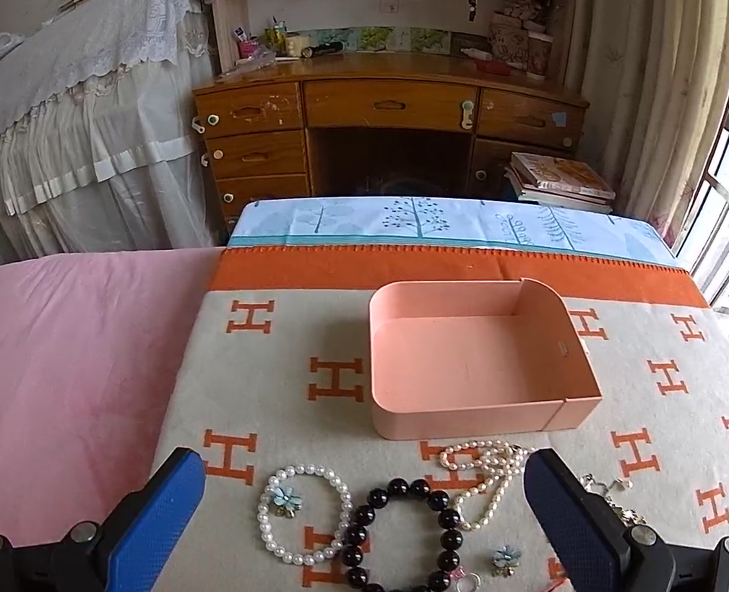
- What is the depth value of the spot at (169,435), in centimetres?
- approx. 27.7 centimetres
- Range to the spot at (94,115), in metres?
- approx. 0.906 metres
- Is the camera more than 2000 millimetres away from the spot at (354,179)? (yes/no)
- no
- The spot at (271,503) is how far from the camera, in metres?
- approx. 0.239 metres
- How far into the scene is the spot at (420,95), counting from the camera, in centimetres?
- approx. 96.6 centimetres
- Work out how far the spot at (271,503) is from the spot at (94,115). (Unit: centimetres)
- approx. 129.4 centimetres
